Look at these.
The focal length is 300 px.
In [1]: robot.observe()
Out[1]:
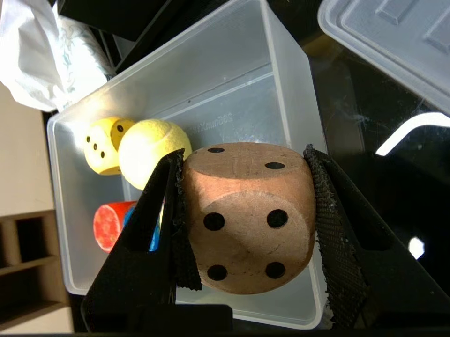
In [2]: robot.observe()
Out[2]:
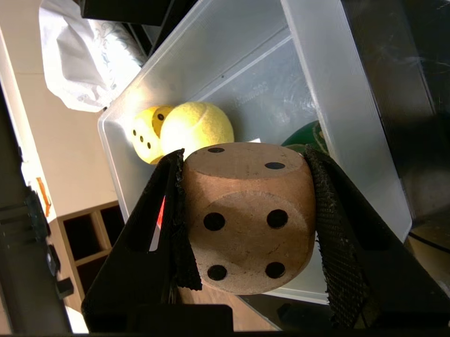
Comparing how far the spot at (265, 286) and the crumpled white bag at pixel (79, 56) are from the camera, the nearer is the spot at (265, 286).
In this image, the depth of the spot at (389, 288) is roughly 62 mm.
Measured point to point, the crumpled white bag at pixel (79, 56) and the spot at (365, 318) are 364 mm apart.
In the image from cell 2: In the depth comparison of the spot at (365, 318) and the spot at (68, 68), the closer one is the spot at (365, 318).
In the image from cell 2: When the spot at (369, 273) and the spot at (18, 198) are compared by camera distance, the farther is the spot at (18, 198).
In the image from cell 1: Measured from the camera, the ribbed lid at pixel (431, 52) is 171 mm away.
